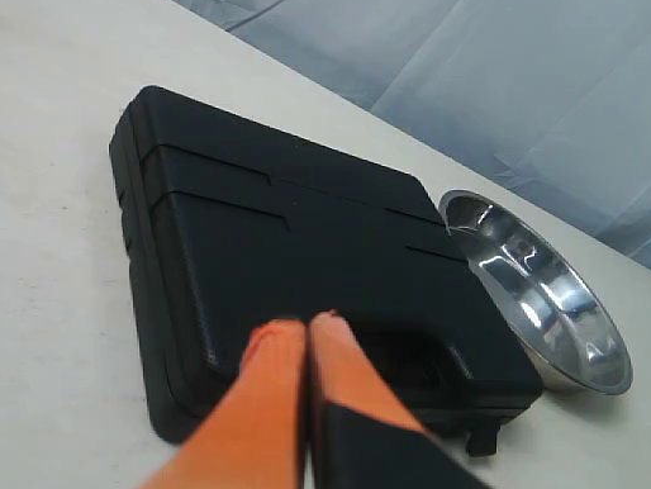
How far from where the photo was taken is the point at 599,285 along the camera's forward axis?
0.853m

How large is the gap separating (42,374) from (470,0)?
0.676 metres

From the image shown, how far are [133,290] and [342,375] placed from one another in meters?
0.271

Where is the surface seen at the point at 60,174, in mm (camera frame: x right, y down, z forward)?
(-160, -42, 369)

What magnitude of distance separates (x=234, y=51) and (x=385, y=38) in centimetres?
23.1

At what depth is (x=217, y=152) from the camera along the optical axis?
1.249ft

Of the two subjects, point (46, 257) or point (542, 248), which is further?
point (542, 248)

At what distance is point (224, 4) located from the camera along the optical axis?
28.59 inches

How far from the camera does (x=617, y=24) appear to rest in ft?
2.668

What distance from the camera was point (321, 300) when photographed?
0.345 m

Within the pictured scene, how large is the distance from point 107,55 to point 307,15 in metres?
0.332

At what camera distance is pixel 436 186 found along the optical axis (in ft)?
2.416

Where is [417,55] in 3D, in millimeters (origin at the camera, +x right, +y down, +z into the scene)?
(121, -249, 810)

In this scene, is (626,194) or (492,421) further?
(626,194)

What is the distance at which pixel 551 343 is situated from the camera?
641 mm

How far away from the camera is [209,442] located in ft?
0.253

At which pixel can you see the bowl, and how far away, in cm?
[542, 289], 69.1 cm

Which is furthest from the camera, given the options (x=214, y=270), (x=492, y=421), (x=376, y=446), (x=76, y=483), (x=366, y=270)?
(x=492, y=421)
